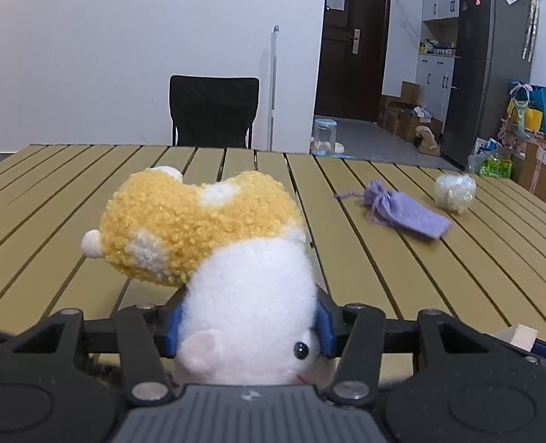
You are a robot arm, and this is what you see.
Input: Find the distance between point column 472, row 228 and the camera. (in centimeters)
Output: I'd estimate 46 cm.
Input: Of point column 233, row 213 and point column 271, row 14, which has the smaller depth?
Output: I'd say point column 233, row 213.
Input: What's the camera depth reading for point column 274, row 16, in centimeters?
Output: Point column 274, row 16 sits about 157 cm away.
